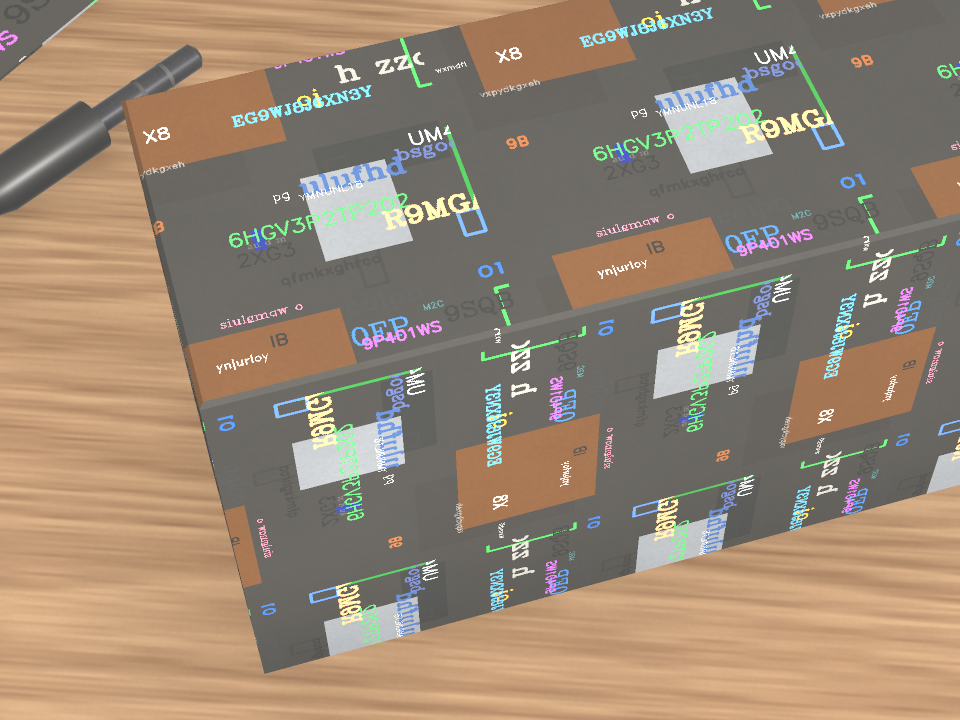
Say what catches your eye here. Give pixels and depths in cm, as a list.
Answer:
- plug (80, 133): 42.9 cm

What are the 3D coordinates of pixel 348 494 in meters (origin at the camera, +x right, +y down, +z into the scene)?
(-0.022, 0.022, 0.322)

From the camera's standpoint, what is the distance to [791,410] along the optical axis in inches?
13.48

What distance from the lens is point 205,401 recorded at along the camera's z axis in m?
0.29

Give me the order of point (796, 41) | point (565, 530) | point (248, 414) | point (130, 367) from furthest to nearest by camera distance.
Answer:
point (130, 367), point (565, 530), point (796, 41), point (248, 414)

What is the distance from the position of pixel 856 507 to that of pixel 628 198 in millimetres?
101

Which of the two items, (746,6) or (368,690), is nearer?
(746,6)

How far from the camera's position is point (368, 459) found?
0.32 metres

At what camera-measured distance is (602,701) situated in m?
0.36

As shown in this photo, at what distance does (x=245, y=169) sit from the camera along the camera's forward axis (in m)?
0.32

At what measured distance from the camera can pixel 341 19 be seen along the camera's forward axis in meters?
0.46

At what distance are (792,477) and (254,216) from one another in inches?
4.60

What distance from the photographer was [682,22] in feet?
1.09

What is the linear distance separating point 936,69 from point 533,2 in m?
0.16

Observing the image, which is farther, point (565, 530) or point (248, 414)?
point (565, 530)

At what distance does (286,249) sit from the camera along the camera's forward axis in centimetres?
30.7

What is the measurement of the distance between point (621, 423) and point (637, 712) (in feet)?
0.21

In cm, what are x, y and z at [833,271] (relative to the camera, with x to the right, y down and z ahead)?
(5.6, -1.4, 31.0)
